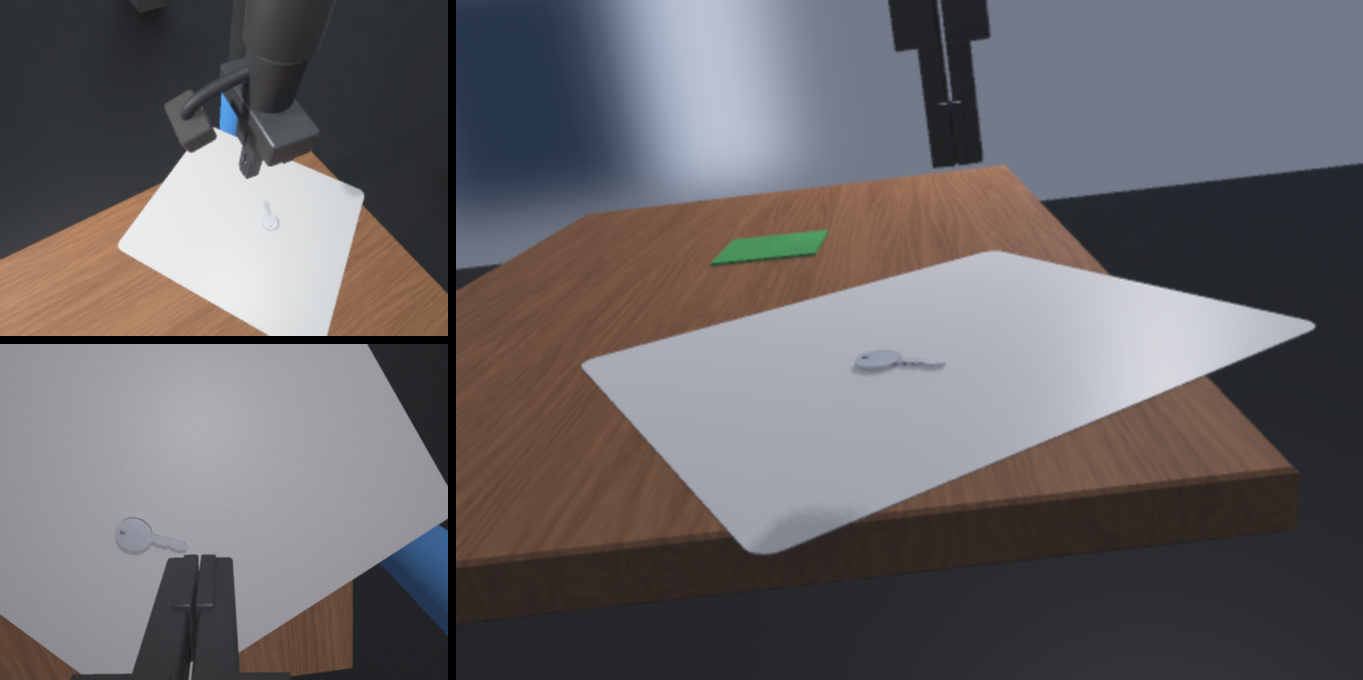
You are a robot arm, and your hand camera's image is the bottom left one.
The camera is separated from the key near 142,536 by 24.6 centimetres.
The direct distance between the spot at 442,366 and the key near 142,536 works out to 109.1 centimetres.
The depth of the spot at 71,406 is 21.3 centimetres.
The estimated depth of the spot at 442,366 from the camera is 95.1 centimetres.
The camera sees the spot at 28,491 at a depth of 23.3 centimetres.
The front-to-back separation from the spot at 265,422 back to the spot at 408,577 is 16.2 centimetres.
